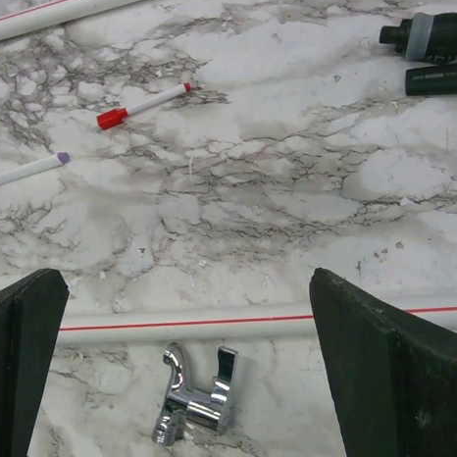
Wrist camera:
Q1. Check whether the chrome faucet @ 196,405 sits less than 6 in away from the jaw tips.
A1. Nope

